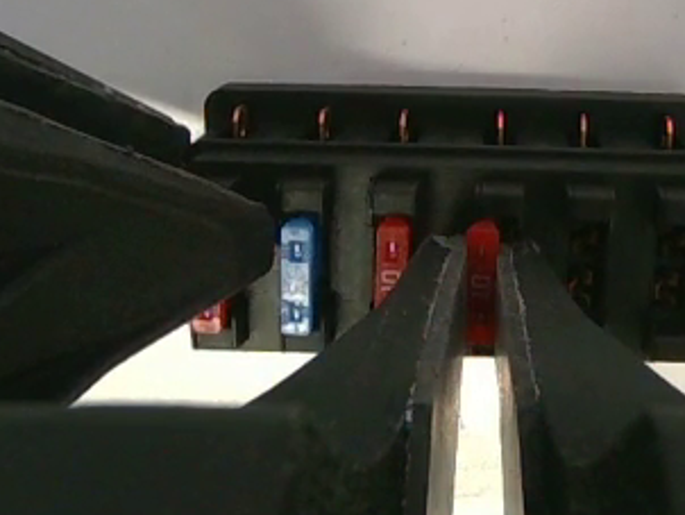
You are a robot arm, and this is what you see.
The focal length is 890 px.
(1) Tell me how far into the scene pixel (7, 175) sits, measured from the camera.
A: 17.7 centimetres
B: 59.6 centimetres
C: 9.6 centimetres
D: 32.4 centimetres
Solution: C: 9.6 centimetres
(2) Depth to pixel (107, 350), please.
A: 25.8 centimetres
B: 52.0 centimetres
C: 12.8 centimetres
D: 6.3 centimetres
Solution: C: 12.8 centimetres
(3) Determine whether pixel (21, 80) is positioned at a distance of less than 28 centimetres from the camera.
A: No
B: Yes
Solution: B: Yes
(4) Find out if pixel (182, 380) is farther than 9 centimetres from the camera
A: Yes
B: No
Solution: A: Yes
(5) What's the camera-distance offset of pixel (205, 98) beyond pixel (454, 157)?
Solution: 2.7 centimetres
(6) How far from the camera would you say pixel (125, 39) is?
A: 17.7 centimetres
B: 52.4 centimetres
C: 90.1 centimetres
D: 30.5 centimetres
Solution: A: 17.7 centimetres
